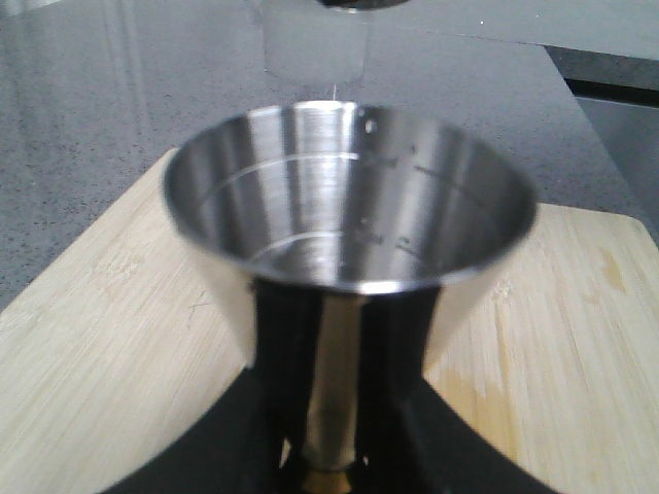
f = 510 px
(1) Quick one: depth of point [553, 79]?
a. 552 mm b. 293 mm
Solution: a
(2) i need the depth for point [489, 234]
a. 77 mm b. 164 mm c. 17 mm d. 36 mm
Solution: a
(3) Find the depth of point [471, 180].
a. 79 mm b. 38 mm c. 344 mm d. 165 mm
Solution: a
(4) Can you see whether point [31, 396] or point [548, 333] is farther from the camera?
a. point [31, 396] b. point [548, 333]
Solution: b
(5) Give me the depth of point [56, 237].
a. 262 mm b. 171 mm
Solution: a
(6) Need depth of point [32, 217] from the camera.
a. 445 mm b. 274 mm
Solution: b
